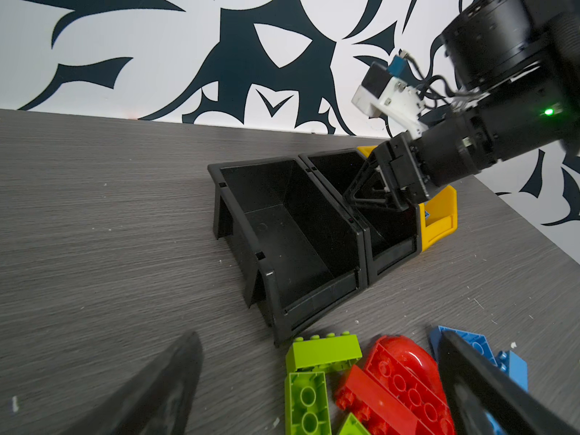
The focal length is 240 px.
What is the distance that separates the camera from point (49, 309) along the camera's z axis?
0.759 ft

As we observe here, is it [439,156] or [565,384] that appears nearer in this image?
[439,156]

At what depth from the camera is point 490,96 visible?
187mm

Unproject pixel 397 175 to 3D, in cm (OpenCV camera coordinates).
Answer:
(10.6, -3.9, 22.8)

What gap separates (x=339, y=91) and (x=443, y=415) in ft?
1.912

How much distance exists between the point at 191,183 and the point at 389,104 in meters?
0.284

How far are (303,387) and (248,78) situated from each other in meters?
0.497

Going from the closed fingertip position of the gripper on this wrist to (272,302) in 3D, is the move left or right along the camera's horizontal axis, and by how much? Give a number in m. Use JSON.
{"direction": "left", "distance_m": 0.023}

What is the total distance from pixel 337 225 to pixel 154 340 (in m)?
0.204

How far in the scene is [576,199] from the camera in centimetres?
50.6

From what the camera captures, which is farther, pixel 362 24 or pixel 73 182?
pixel 362 24

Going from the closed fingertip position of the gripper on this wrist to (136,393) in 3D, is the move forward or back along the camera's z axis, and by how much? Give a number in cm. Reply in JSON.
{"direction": "back", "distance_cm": 2.5}

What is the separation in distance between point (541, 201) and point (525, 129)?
0.613 metres

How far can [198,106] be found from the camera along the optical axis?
0.497 m

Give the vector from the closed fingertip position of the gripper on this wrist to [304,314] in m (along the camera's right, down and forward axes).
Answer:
(0.005, 0.038, 0.136)

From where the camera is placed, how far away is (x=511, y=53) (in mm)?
159

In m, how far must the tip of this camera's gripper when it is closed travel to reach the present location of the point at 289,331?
0.132

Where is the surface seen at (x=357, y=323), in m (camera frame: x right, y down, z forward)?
(0.080, 0.114, 0.277)

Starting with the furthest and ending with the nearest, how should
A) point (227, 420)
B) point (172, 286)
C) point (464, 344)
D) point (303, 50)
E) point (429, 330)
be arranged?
point (303, 50) > point (429, 330) > point (172, 286) > point (227, 420) > point (464, 344)

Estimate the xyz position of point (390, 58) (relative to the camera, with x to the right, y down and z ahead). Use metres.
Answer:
(0.247, -0.366, 0.559)

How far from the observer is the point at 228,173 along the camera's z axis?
11.28 inches

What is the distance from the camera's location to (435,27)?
1.789ft

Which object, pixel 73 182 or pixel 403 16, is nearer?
pixel 73 182

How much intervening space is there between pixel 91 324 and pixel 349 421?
22.9 cm

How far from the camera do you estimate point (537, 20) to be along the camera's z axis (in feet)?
0.491

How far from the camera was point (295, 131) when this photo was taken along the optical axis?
0.604 m

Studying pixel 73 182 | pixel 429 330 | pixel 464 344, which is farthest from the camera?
pixel 73 182
